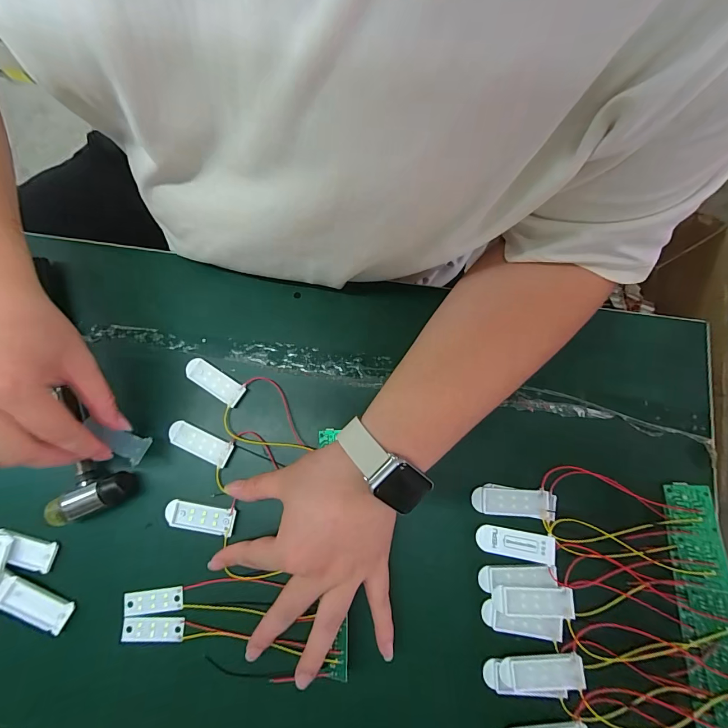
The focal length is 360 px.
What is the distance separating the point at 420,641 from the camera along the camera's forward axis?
278 millimetres

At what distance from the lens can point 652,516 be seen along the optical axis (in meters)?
0.289

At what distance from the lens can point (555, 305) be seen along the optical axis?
0.261 meters

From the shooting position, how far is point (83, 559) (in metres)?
0.293

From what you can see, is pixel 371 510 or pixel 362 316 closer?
pixel 371 510

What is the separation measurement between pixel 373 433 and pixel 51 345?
0.223 metres

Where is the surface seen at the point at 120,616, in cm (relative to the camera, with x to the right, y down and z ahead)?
(-18.9, 19.6, 28.2)

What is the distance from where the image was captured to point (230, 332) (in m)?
0.332

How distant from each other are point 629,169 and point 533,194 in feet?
0.139

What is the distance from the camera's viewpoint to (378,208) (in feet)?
0.680

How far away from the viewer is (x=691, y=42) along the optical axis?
12.9 cm

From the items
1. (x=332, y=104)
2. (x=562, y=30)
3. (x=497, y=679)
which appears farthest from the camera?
(x=497, y=679)

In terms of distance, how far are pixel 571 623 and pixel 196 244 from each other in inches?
16.37

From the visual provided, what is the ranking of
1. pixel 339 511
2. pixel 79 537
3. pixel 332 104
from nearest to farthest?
pixel 332 104, pixel 339 511, pixel 79 537

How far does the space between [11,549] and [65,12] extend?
361 millimetres

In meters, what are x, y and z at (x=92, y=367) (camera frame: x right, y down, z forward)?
(-0.199, 0.003, 0.266)

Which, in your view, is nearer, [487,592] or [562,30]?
[562,30]

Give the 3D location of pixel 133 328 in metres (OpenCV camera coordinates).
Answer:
(-0.213, -0.032, 0.335)

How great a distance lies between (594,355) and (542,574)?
184 mm

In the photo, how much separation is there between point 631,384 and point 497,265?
16.5cm

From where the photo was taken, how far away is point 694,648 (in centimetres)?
26.2

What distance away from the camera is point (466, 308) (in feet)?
0.878
